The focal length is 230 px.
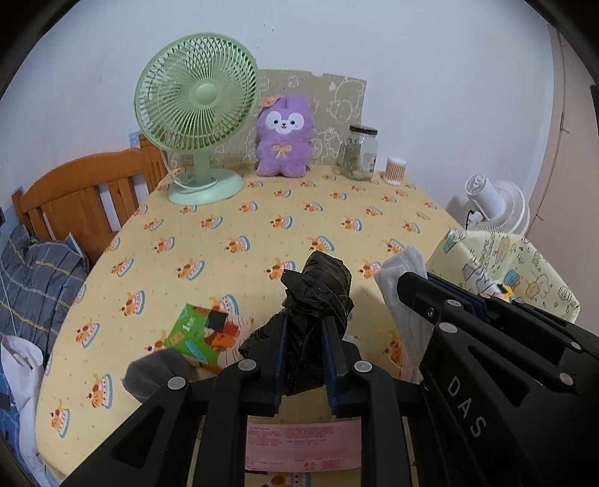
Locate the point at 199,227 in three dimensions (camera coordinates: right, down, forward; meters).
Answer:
(-0.164, -0.055, 0.341)

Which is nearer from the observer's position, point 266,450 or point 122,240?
point 266,450

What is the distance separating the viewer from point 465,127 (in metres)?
0.556

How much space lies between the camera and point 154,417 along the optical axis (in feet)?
0.153

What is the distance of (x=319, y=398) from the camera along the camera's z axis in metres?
0.164

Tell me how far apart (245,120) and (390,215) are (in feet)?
1.073

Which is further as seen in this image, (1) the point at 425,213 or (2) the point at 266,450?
(1) the point at 425,213

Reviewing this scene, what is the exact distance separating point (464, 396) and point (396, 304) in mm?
90

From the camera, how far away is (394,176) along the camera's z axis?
554 millimetres

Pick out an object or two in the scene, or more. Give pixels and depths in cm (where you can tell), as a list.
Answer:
- crumpled black plastic bag [318, 296]: 12.2 cm
- green desk fan [197, 124]: 28.2 cm
- purple plush toy [283, 137]: 47.4 cm
- cotton-swab tub [396, 171]: 54.3 cm
- glass jar [359, 152]
- green tissue pack [202, 333]: 17.5 cm

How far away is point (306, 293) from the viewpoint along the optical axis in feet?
0.397

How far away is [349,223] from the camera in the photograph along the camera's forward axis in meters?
0.380

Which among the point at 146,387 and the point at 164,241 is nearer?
the point at 146,387

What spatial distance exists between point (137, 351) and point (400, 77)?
2.687ft

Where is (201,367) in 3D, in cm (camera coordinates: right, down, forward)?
(-8.6, 9.0, 16.9)

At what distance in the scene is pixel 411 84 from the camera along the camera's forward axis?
1.552 ft

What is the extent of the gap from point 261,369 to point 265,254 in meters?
0.236

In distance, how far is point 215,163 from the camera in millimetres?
574
